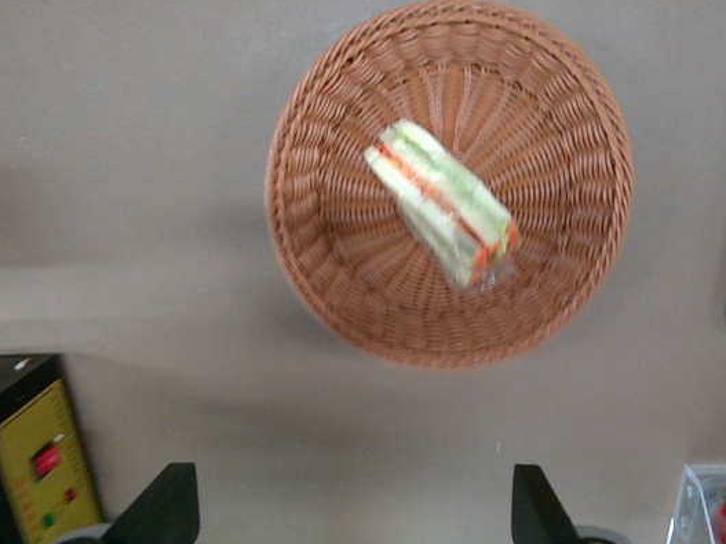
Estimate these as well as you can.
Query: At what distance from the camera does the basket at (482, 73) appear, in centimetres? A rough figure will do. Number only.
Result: 43
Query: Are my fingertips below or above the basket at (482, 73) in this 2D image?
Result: below
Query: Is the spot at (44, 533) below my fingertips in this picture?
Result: yes
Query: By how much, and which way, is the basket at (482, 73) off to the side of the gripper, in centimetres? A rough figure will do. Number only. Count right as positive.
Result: +8
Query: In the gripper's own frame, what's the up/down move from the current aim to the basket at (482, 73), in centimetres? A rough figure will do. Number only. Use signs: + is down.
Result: -19
